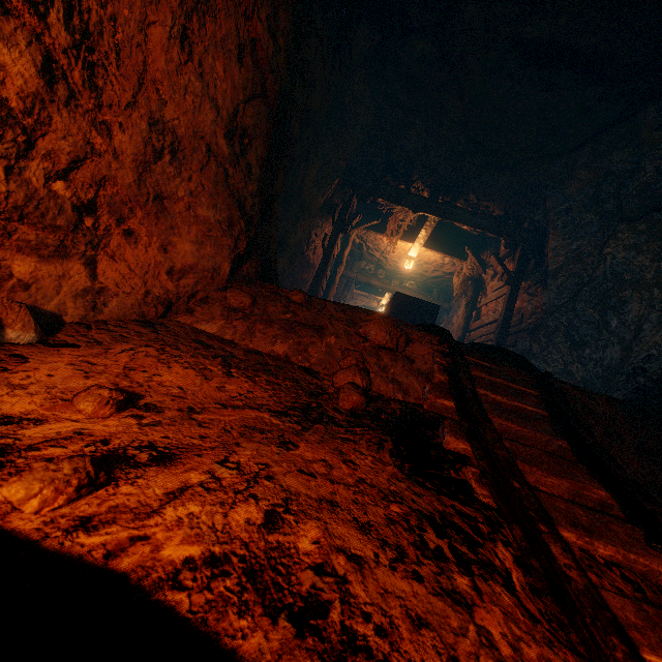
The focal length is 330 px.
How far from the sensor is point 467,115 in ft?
18.8

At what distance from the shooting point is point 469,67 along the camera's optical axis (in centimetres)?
492

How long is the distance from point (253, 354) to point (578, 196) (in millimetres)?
7075

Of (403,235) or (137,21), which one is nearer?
(137,21)

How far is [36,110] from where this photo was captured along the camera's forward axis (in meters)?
1.50

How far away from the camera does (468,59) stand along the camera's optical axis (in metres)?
4.82

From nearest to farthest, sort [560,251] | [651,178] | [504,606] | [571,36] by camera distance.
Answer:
[504,606] → [571,36] → [651,178] → [560,251]

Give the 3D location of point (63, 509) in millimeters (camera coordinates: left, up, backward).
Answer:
(600, -400, -742)

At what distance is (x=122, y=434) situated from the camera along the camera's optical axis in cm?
107

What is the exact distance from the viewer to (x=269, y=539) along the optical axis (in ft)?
2.58

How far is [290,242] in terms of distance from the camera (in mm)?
6461

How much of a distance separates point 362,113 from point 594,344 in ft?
19.0

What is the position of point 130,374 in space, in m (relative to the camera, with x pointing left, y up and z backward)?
(0.91, -0.20, -1.50)

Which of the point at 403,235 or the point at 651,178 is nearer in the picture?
the point at 651,178

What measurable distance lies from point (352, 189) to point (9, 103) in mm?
6860

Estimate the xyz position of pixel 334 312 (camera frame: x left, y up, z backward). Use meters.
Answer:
(-0.03, 0.15, -2.79)

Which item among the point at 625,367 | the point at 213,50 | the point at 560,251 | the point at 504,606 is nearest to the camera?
the point at 504,606

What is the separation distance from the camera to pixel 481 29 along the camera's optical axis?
4.45 m

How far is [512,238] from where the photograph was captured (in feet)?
24.2

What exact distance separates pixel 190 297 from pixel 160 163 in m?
0.91

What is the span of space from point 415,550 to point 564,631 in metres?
0.41

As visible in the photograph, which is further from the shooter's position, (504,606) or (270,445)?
(270,445)

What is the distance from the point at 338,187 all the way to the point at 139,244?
20.1 ft
